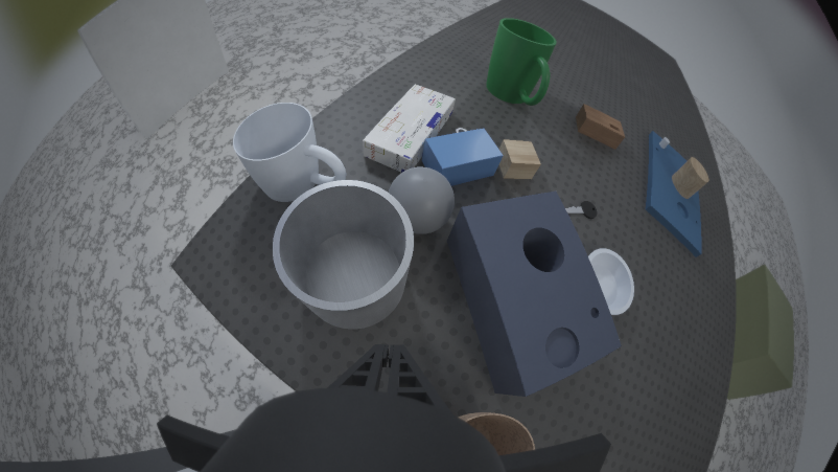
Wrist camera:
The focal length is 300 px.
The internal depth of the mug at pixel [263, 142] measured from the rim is 65 mm.
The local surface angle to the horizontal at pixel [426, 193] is 22°.
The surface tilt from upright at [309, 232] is 0°.
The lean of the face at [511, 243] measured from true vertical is 90°.
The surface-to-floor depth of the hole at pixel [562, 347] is 4 mm.
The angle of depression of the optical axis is 63°.
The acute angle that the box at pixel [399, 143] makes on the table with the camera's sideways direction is 64°.
